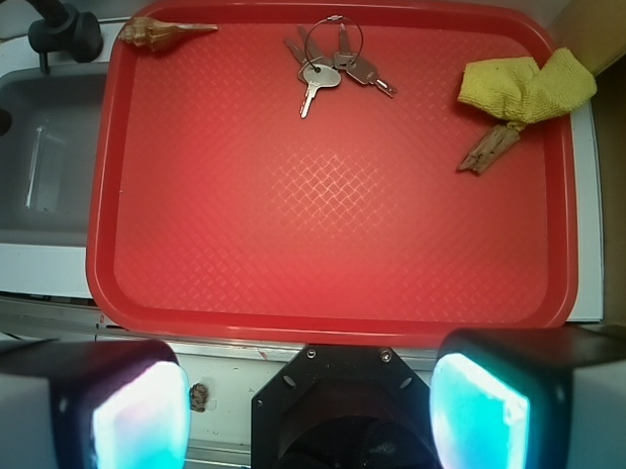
The camera sees the red tray seen at (326, 255) at a depth of 279 mm.
In camera coordinates, the spot at pixel (169, 263) has a depth of 279 mm.
Measured from the camera, the spot at pixel (474, 310) is 275 mm away.
A string stretched from the spot at pixel (474, 310) to the spot at pixel (208, 87) would measure 301 mm.
From the viewpoint of this photo, the spot at pixel (190, 103) is 294 mm away.
The z-distance from the camera to the spot at pixel (271, 270) is 278 mm.
